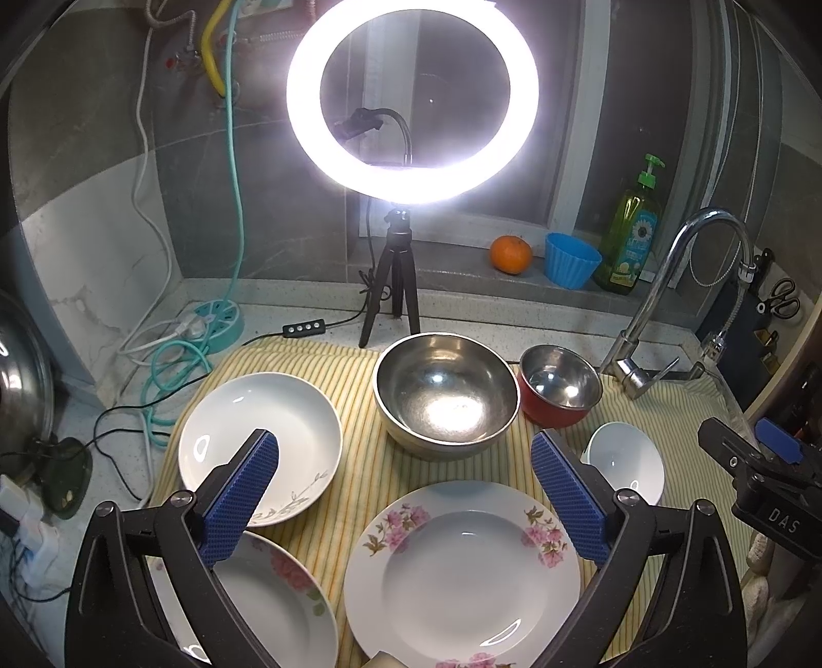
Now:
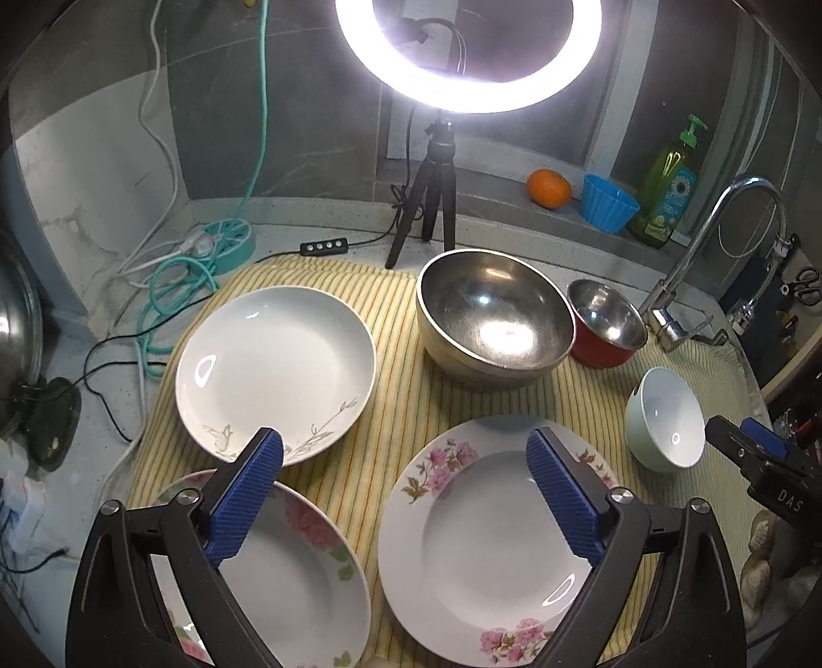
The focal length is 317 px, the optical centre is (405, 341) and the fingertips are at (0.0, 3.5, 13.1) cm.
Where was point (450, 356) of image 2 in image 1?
[401, 435]
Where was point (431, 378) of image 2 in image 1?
[393, 450]
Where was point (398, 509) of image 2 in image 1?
[361, 560]
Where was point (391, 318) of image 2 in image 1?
[360, 396]
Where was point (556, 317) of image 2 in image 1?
[505, 389]
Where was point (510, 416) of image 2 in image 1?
[463, 482]
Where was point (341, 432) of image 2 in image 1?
[314, 498]
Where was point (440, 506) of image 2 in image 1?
[397, 558]
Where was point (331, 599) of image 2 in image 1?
[309, 632]
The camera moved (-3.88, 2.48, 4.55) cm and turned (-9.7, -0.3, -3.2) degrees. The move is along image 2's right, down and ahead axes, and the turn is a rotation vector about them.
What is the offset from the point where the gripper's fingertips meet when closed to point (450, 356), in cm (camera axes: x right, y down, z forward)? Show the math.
Same point in image 1: (401, 435)
Lens distortion: small
Without the rotation = (401, 435) rotated by (9.7, 0.3, 3.2) degrees = (399, 379)
Parallax in x = 399 - 450 = -51 px
Pixels from centre = 399 - 405 = -6 px
Depth = (focal length * move right - pixels from centre * move ahead) / parallax = (317 * (-3.88) - (-6) * 4.55) / (-51) = (-1229.96 - (-27.3)) / (-51) = -1202.66 / (-51) = 23.6 cm
Right of the camera = (x - centre x) * depth / focal length = (450 - 405) * 23.6 / 317 = 3.4 cm
Down from the camera = (y - centre y) * depth / focal length = (356 - 341) * 23.6 / 317 = 1.1 cm
From the fingertips = (right, down, depth) - fingertips = (3.4, 1.1, 23.6) - (0.0, 3.5, 13.1) = (3.4, -2.4, 10.5) cm
Would the fingertips close on that exact spot? no
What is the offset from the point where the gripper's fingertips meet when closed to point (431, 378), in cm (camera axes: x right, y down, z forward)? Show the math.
Same point in image 1: (393, 450)
Lens distortion: small
Without the rotation = (393, 450) rotated by (9.7, 0.3, 3.2) degrees = (391, 392)
Parallax in x = 391 - 431 = -40 px
Pixels from centre = 391 - 405 = -14 px
Depth = (focal length * move right - pixels from centre * move ahead) / parallax = (317 * (-3.88) - (-14) * 4.55) / (-40) = (-1229.96 - (-63.7)) / (-40) = -1166.26 / (-40) = 29.2 cm
Right of the camera = (x - centre x) * depth / focal length = (431 - 405) * 29.2 / 317 = 2.4 cm
Down from the camera = (y - centre y) * depth / focal length = (378 - 341) * 29.2 / 317 = 3.4 cm
From the fingertips = (right, down, depth) - fingertips = (2.4, 3.4, 29.2) - (0.0, 3.5, 13.1) = (2.4, -0.1, 16.1) cm
Would the fingertips close on that exact spot? no
